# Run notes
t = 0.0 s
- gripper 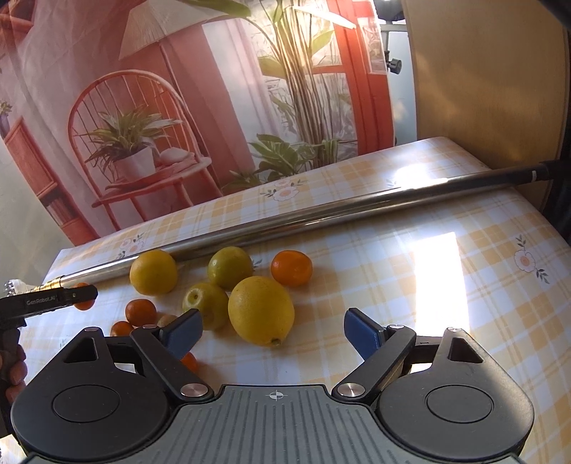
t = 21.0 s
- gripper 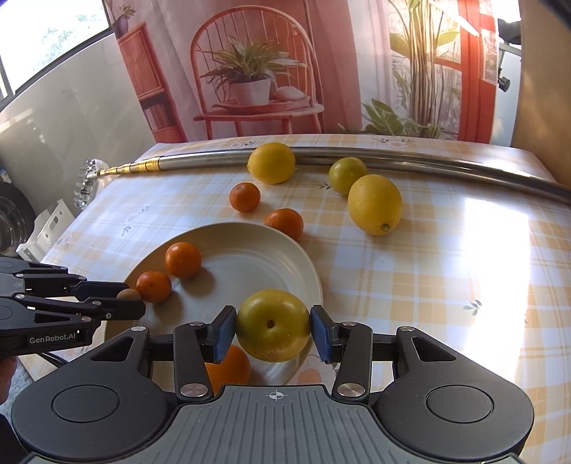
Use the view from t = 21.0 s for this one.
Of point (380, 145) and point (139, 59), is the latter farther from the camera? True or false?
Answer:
true
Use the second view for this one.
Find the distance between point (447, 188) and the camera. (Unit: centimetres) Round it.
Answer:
Somewhere near 28 centimeters.
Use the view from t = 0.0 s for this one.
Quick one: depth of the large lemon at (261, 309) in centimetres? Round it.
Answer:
Maybe 20 centimeters.
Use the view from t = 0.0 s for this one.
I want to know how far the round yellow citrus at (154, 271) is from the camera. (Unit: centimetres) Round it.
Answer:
The round yellow citrus at (154, 271) sits about 29 centimeters away.
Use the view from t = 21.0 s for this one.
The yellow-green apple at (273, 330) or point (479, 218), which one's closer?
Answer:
The yellow-green apple at (273, 330), by the look of it.
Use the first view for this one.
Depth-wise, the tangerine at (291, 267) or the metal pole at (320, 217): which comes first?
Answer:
The tangerine is nearer.
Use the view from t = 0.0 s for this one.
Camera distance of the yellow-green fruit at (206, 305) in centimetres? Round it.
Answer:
Its depth is about 23 centimeters.
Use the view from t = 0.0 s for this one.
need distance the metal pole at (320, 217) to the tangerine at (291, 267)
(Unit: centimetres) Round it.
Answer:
My estimate is 8 centimeters.
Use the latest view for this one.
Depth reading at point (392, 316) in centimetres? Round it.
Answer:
Looks like 20 centimeters.
